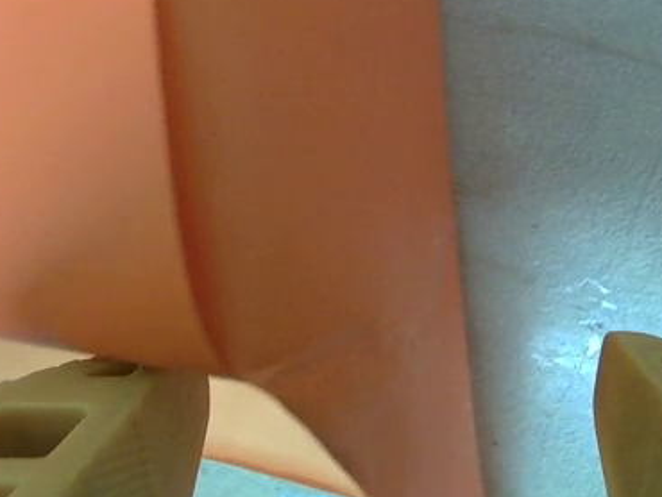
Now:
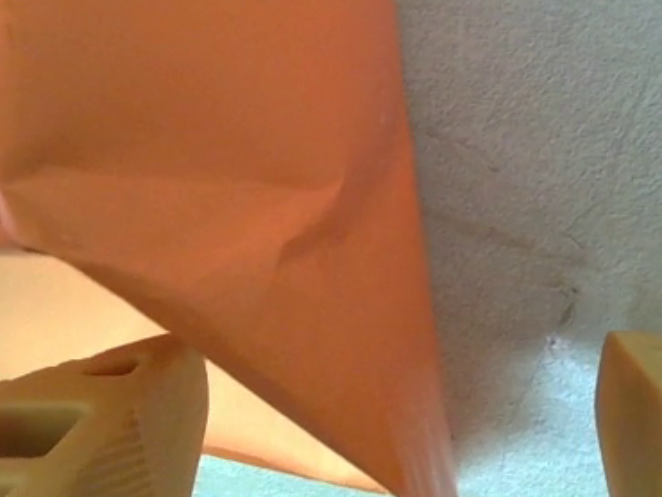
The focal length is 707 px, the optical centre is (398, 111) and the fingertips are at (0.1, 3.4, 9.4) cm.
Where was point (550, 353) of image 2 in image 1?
[578, 376]
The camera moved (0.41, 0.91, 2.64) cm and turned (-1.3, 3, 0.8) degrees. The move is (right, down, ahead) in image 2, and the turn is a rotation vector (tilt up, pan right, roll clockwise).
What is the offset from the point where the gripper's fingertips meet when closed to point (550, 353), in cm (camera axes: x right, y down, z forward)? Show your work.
Same point in image 1: (578, 376)
Lens distortion: small
Corrected for the turn = (578, 376) rotated by (1.3, -3, -0.8) degrees = (541, 353)
Disparity in x = 541 − 550 = -9 px, too small to triangulate
Depth by eye ≈ 10.6 cm
Right of the camera = (x − centre x) × depth ÷ focal length = (550 − 398) × 10.6 ÷ 707 = 2.3 cm
Down from the camera = (y − centre y) × depth ÷ focal length = (353 − 111) × 10.6 ÷ 707 = 3.6 cm
Offset = (right, down, depth) − fingertips = (2.3, 3.6, 10.6) − (0.1, 3.4, 9.4) = (2.2, 0.2, 1.2) cm
Between the fingers? maybe
